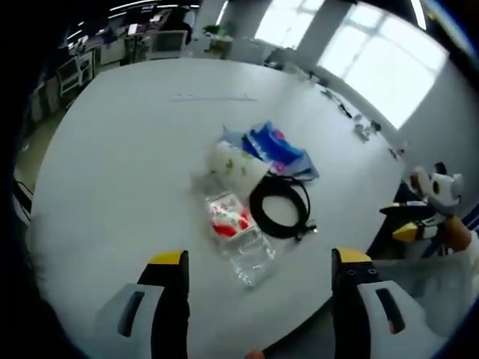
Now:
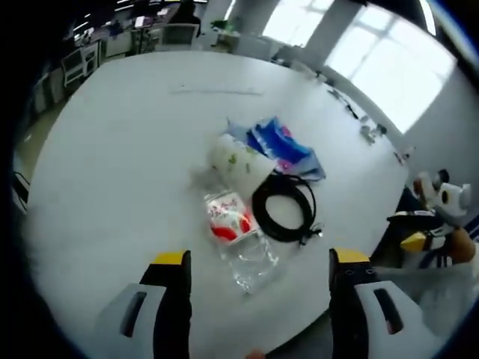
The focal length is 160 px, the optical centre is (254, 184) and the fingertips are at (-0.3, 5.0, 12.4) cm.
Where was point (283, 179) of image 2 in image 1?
[277, 180]
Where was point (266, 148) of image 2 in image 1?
[261, 152]
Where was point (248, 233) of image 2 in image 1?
[246, 230]
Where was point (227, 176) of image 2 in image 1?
[225, 179]
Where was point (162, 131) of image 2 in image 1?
[162, 139]
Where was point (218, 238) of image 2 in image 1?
[219, 235]
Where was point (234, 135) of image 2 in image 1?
[230, 141]
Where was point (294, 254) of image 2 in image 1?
[290, 250]
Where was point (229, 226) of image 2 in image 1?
[229, 224]
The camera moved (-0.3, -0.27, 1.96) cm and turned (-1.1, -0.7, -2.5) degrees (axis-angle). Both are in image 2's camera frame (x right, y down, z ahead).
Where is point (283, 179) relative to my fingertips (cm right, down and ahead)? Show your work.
Same point in image 1: (277, 180)
Lens distortion: small
Corrected for the turn = (277, 180) rotated by (1.1, 0.7, 2.5) degrees = (279, 178)
Shift in x = 279 - 283 = -4 px, too small to triangulate
Estimated depth ≈ 27.8 cm
Right of the camera = (x - centre x) * depth / focal length = (283 - 254) * 27.8 / 160 = 5.0 cm
Down from the camera = (y - centre y) * depth / focal length = (179 - 184) * 27.8 / 160 = -0.9 cm
Offset = (right, down, depth) - fingertips = (5.0, -0.9, 27.8) - (-0.3, 5.0, 12.4) = (5.3, -5.9, 15.4) cm
If I closed now, would that point be between the fingertips? no
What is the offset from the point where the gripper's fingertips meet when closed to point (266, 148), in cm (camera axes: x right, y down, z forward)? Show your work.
Same point in image 1: (261, 152)
Lens distortion: small
Corrected for the turn = (261, 152) rotated by (1.1, 0.7, 2.5) degrees = (264, 149)
Shift in x = 264 - 266 = -2 px, too small to triangulate
Estimated depth ≈ 29.6 cm
Right of the camera ≈ 2.4 cm
Down from the camera ≈ -6.8 cm
Offset = (right, down, depth) - fingertips = (2.4, -6.8, 29.6) - (-0.3, 5.0, 12.4) = (2.7, -11.8, 17.2) cm
If I closed now, would that point be between the fingertips? no
